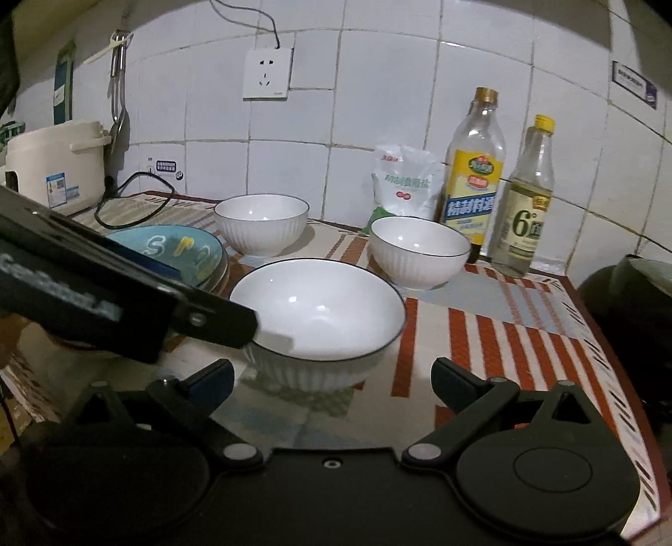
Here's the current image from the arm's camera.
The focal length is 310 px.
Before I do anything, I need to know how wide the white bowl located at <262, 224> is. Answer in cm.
My estimate is 10.3 cm.
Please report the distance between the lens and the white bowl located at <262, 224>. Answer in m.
Estimated at 0.329 m.
